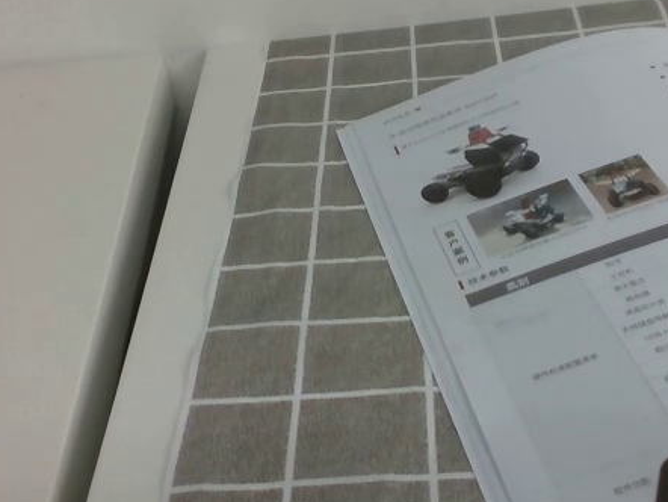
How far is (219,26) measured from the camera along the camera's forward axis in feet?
1.932

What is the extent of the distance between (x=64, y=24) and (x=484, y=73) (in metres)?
0.269

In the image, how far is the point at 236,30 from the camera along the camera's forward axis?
0.592m

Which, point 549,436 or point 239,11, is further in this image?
point 239,11

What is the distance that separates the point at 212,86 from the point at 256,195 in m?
0.124

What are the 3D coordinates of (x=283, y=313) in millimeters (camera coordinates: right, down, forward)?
(-22, 27, 392)

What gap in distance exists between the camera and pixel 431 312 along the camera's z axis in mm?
379

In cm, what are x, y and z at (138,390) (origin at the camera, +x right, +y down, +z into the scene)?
(-7.9, 5.6, 36.8)

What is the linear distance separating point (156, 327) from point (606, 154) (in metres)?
0.220

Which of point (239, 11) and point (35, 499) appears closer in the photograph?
point (35, 499)

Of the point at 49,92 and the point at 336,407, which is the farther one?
the point at 49,92

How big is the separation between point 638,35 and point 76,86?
13.33 inches

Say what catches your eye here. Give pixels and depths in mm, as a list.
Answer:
- counter (145, 418): 356 mm
- red-topped rover (479, 164): 445 mm

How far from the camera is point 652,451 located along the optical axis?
0.306 meters

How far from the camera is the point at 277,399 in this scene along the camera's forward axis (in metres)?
0.353

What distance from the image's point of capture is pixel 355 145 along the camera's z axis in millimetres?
484

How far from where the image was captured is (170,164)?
543 mm

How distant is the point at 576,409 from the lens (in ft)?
1.068
